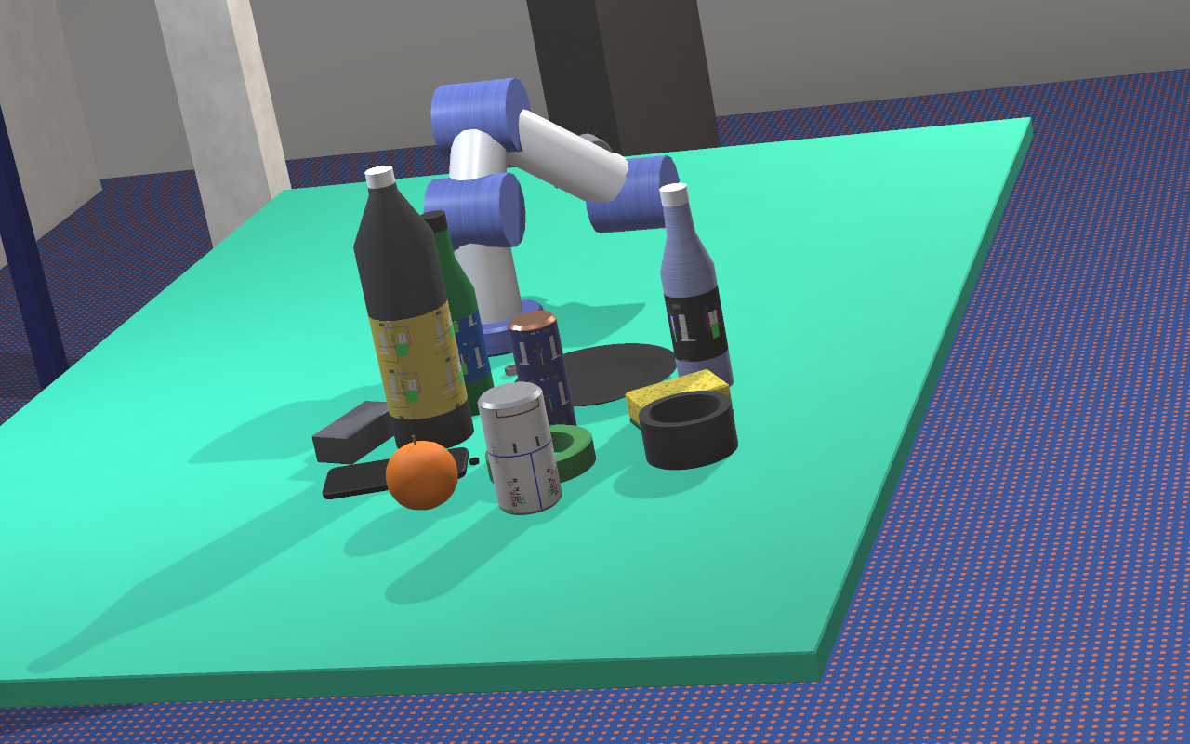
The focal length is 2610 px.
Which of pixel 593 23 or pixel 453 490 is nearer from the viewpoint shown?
pixel 453 490

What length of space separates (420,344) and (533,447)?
0.847ft

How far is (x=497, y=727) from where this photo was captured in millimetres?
4134

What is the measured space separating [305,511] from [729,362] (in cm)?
49.6

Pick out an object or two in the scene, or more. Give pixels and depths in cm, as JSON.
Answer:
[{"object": "block", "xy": [354, 434], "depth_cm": 285.7}]

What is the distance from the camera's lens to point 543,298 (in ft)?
10.794

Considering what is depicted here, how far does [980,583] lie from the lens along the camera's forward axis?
169.88 inches

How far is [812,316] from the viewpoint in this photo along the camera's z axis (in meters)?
3.047

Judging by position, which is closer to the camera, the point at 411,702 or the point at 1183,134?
the point at 411,702

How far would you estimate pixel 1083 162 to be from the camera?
6.427 m

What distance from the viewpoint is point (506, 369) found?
3039 mm

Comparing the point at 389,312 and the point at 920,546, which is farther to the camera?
the point at 920,546

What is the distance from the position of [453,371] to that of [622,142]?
175.1 cm

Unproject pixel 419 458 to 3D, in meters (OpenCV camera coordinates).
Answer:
(-0.179, 0.088, 2.662)

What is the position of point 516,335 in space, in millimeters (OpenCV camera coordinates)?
(-84, -39, 2780)

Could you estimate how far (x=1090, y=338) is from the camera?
5286mm

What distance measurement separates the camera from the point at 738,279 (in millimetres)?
3225

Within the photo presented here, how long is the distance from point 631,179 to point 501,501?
66.4 centimetres
